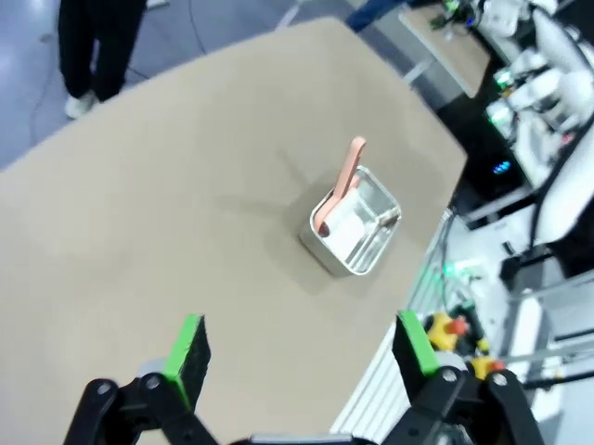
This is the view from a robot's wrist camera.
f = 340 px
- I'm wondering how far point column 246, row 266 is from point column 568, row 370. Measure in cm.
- approx. 165.3 centimetres
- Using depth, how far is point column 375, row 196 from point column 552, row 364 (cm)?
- approx. 122.8 centimetres
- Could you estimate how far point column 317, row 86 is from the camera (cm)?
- approx. 69.7 centimetres
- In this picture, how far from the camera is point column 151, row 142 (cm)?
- approx. 46.4 centimetres
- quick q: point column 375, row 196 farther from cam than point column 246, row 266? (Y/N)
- Y
